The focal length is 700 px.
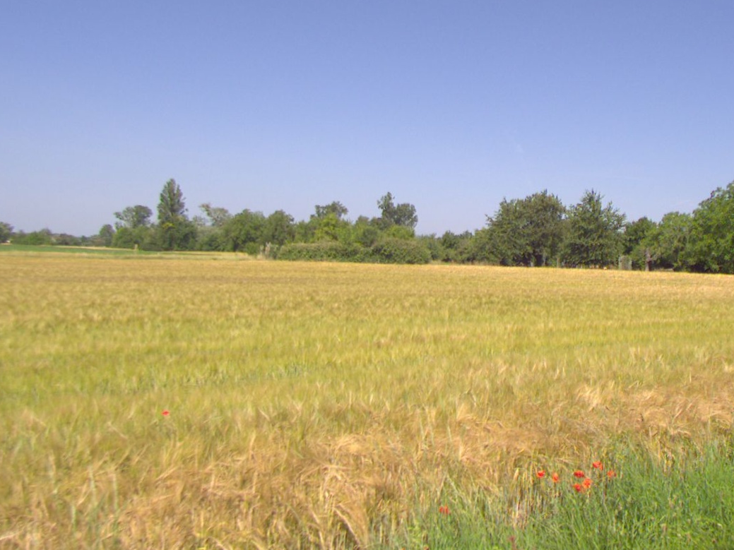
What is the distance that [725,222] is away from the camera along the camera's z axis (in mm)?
66674

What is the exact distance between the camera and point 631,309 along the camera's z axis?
2259cm

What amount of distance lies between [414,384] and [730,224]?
69.2 meters

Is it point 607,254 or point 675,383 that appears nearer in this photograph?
point 675,383

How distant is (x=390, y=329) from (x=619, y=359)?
4.93 meters

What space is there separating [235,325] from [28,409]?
7411mm

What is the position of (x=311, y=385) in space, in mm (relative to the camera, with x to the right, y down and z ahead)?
(-618, 1211, 8118)

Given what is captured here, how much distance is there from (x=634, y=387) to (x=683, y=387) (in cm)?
60

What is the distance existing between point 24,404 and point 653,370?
721cm

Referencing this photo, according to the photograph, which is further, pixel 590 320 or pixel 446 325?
pixel 590 320

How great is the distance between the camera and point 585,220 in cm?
7256

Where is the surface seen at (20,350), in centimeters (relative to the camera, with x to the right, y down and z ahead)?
(-476, 101, 1036)

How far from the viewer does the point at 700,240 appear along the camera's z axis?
67.7 m

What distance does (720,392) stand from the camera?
6767 mm

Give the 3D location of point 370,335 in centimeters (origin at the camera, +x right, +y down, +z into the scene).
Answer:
(10, 112, 1349)

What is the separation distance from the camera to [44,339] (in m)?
11.8

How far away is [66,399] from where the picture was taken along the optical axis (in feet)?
23.6

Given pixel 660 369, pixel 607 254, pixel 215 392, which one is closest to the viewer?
pixel 215 392

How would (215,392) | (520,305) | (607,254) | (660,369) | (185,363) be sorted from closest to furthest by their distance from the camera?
1. (215,392)
2. (660,369)
3. (185,363)
4. (520,305)
5. (607,254)

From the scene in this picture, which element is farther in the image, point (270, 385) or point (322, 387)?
point (270, 385)

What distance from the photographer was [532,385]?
7269 millimetres

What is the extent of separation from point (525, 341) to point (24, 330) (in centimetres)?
899

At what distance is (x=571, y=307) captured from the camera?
71.5ft
